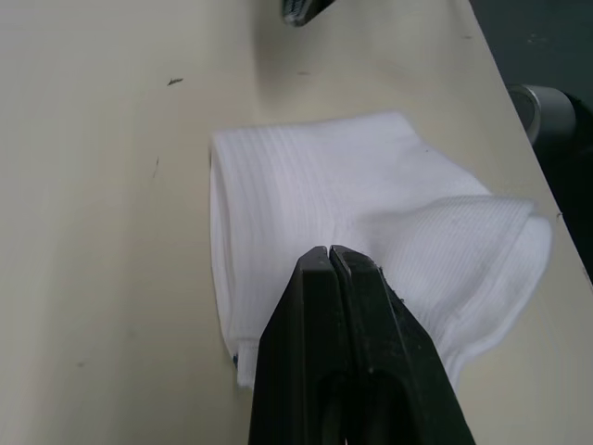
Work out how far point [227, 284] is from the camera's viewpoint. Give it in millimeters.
117 millimeters.
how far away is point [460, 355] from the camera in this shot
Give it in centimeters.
9.5 centimeters.
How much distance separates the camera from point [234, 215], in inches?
4.9 inches.
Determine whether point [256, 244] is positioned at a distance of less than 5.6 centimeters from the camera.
No.
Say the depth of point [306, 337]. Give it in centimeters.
6.0 centimeters.
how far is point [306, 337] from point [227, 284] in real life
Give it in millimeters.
62 millimeters.
